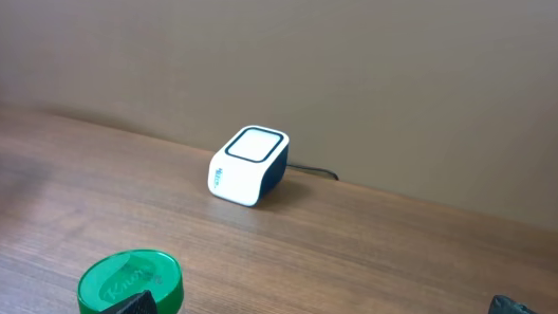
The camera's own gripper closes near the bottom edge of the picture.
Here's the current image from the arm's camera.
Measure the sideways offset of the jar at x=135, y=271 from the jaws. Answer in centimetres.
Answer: left 13.5 cm
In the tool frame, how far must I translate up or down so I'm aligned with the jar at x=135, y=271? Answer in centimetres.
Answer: down 8.8 cm
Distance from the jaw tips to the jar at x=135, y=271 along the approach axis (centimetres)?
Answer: 12.6 cm
